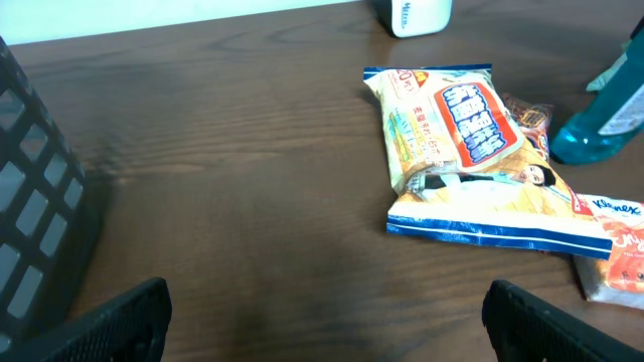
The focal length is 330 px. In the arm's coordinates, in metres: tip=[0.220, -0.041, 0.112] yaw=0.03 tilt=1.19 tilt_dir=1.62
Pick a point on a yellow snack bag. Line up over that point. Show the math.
Yellow snack bag: pixel (486, 196)
Where the gripper would land: below the picture
Error right in the picture ~ 0.102 m
Error up in the picture ~ 0.094 m
Picture right, in the arm's axes = (cos(yaw), sin(yaw)) = (cos(0.03), sin(0.03)) = (1.000, 0.030)
Picture up, in the arm's axes = (-sin(yaw), cos(yaw)) = (-0.030, 1.000)
Move = error right * picture right + error up * picture up = 0.102 * (1.000, 0.030) + 0.094 * (-0.030, 1.000) = (0.099, 0.097) m
New position = tip + move = (0.220, -0.041) + (0.099, 0.097) = (0.319, 0.056) m
Length of the move = sqrt(0.099**2 + 0.097**2) = 0.139 m
Lined up already (within 0.02 m)? 0.139 >= 0.02, so no
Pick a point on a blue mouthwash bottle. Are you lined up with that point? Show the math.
Blue mouthwash bottle: pixel (600, 129)
Where the gripper would land: below the picture
Error right in the picture ~ 0.223 m
Error up in the picture ~ 0.172 m
Picture right, in the arm's axes = (cos(yaw), sin(yaw)) = (cos(0.03), sin(0.03)) = (1.000, 0.030)
Picture up, in the arm's axes = (-sin(yaw), cos(yaw)) = (-0.030, 1.000)
Move = error right * picture right + error up * picture up = 0.223 * (1.000, 0.030) + 0.172 * (-0.030, 1.000) = (0.218, 0.179) m
New position = tip + move = (0.220, -0.041) + (0.218, 0.179) = (0.438, 0.138) m
Length of the move = sqrt(0.218**2 + 0.179**2) = 0.282 m
Lined up (within 0.02 m)? 0.282 >= 0.02, so no
